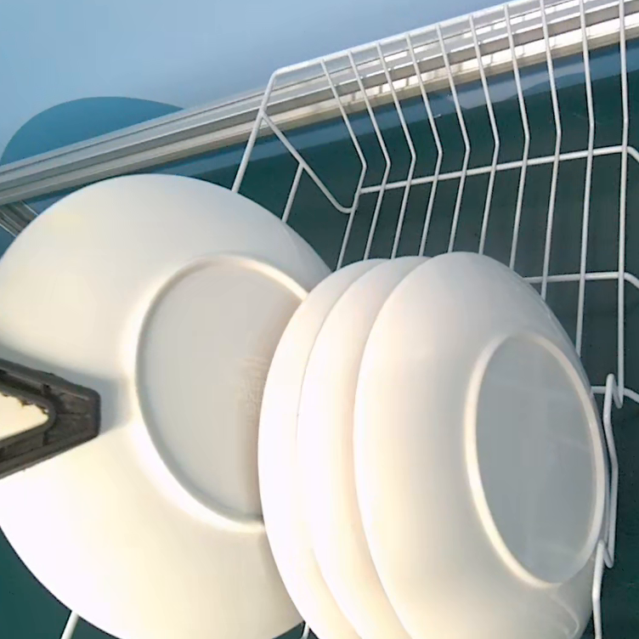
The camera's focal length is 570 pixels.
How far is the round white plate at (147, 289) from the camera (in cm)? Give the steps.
Real size ≈ 16.9 cm
Edges: (120, 637), (160, 175)
Apparent size = √((160 − 120)² + (637 − 175)²) = 464 px
Depth = focal length × real size / apparent size = 570 × 16.9 / 464 = 20.8 cm
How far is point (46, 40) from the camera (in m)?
0.583
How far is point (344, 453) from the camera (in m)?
0.222
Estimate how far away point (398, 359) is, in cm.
23.1
